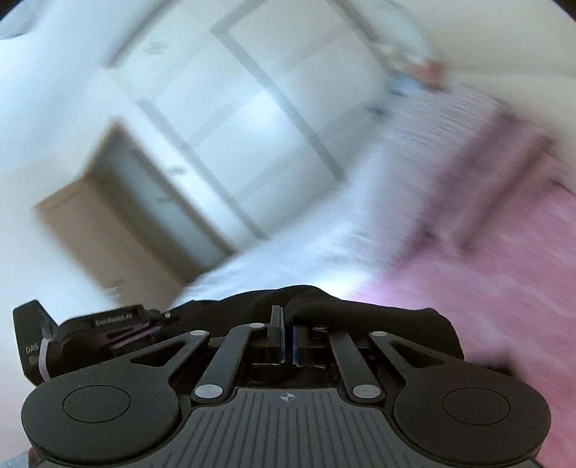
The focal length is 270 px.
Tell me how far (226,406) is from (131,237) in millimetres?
2918

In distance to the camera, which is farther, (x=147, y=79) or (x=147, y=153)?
(x=147, y=153)

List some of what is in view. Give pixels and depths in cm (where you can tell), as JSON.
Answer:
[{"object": "black cloth", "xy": [360, 317]}, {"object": "pink cover", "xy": [486, 281], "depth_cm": 50.8}]

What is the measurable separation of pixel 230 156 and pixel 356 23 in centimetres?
151.0

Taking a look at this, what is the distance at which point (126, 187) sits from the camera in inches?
89.06

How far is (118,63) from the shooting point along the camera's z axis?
1.616m

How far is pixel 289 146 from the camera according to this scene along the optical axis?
2025mm

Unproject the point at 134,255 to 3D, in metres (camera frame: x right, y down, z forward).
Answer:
(-1.549, 0.062, 2.396)

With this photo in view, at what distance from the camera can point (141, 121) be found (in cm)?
192.4

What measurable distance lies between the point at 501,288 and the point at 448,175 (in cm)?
32.4

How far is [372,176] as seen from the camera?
3.076 ft

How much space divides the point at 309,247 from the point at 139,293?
1976 mm

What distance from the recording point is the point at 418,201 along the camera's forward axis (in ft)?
2.133

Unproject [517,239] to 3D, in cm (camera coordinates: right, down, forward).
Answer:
(58.0, -2.4, 49.6)

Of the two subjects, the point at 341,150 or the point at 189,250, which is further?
the point at 189,250

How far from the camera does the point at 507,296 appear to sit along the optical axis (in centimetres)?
43.8

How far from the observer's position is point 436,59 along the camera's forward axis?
1009 mm

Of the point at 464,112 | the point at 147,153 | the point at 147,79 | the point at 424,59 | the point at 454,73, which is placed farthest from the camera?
the point at 147,153
